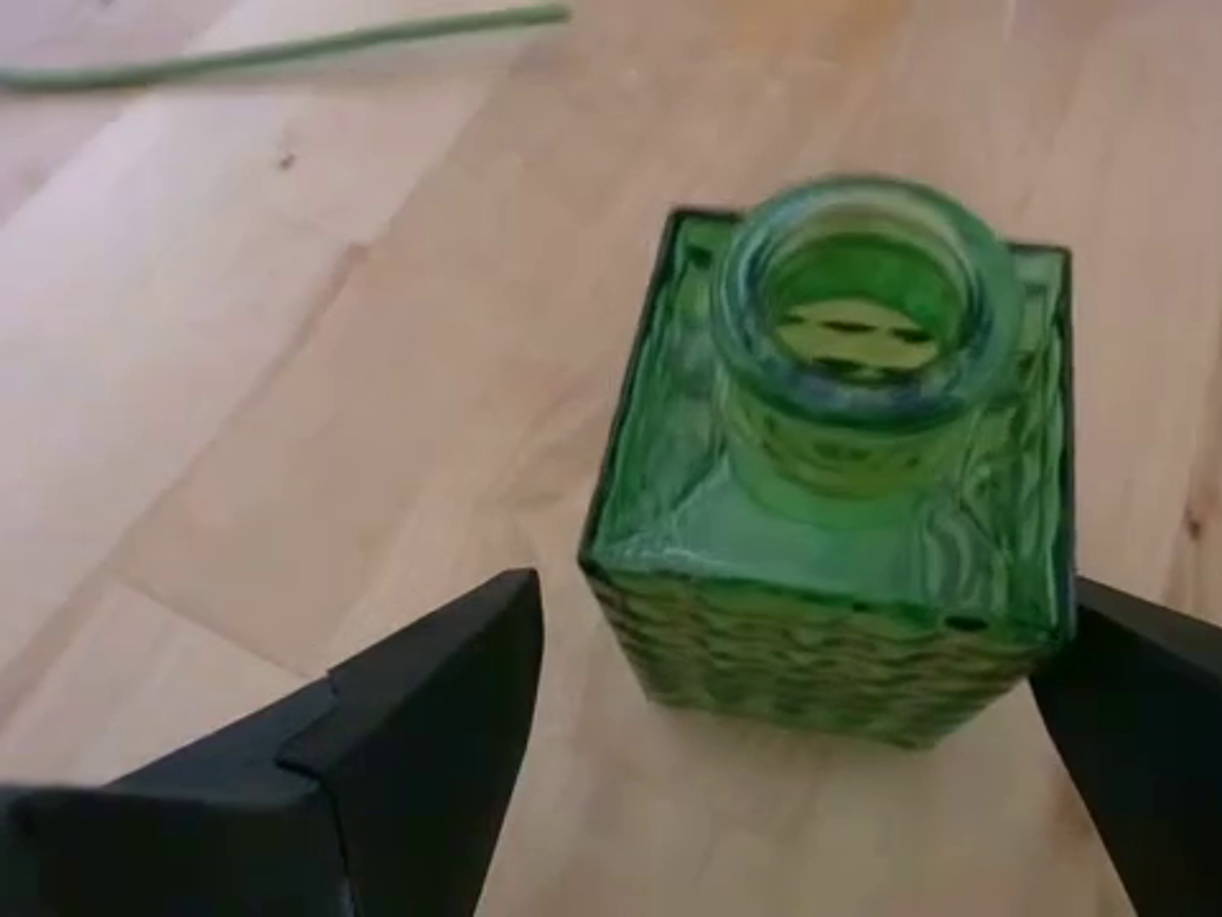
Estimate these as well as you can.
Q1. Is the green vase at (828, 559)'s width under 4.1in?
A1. yes

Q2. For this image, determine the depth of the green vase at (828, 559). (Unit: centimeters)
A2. Looks like 8.6cm.

